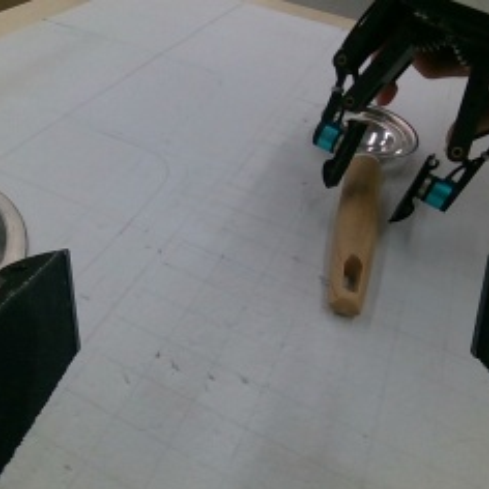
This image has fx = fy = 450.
Operator: how wide the handle seen at (359, 195) is, in centimetres? Format: JSON
Robot: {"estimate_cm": 2.3}
Operator: From this vantage point, how far off is the handle seen at (359, 195), in centimetres? Format: JSON
Robot: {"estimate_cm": 26.4}
